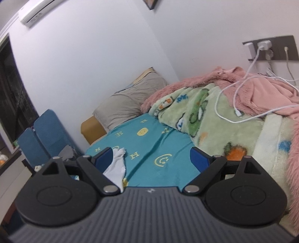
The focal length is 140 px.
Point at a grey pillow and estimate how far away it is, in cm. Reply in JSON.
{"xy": [129, 104], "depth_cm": 112.2}
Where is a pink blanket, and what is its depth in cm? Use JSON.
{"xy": [261, 89], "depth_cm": 25.7}
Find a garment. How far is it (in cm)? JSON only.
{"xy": [117, 164], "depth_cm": 58.1}
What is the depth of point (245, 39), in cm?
39.6
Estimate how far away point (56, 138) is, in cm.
124.7
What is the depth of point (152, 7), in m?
0.86
